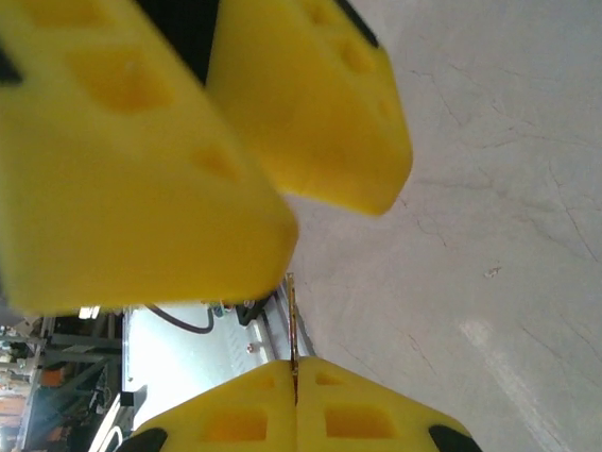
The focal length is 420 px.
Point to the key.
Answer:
(292,324)

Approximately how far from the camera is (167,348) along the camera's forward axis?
0.70 m

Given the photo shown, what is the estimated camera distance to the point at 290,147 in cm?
9.5

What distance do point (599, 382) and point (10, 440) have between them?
3514mm

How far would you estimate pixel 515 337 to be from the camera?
228 millimetres

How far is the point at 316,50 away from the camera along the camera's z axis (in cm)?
8.1

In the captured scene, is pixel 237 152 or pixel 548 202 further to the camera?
pixel 548 202

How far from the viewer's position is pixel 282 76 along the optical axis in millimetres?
89

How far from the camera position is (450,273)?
0.888 feet

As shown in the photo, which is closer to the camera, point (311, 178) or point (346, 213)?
point (311, 178)

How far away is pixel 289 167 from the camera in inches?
3.82

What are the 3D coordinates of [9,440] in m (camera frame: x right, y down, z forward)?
(-1.933, 1.421, 2.687)

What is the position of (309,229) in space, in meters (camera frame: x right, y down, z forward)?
(0.008, 0.003, 0.419)

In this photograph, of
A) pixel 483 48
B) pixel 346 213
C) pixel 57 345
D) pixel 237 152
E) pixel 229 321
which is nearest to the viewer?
pixel 237 152

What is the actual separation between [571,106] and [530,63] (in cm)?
4.4

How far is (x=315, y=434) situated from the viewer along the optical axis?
6.3cm

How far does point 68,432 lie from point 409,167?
13.281 feet

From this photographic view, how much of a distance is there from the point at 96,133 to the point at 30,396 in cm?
374.0
